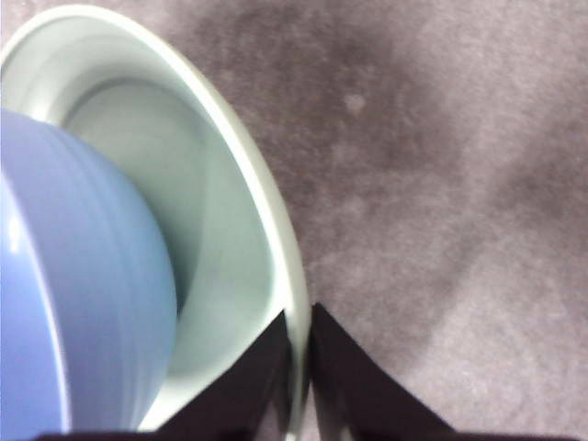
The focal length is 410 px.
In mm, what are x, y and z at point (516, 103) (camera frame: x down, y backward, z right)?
(-39, -140, 72)

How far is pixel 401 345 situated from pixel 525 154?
0.272 ft

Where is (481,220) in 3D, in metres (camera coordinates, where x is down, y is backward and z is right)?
(0.001, -0.146, 0.064)

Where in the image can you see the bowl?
(74, 277)

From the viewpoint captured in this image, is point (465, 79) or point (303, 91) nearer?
point (465, 79)

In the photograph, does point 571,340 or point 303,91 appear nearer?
point 571,340

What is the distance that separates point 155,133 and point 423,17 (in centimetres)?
10.7

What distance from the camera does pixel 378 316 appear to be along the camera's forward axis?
0.544 feet

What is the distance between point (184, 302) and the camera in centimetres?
16.0

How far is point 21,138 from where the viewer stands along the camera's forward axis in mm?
110

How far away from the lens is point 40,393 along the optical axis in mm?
163

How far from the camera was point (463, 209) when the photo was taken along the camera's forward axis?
0.489ft

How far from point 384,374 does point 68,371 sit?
68 millimetres

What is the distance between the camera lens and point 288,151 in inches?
7.02

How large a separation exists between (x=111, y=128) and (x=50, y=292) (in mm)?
93

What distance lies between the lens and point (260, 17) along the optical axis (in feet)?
0.601

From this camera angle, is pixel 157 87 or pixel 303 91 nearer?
pixel 157 87

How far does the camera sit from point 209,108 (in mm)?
109
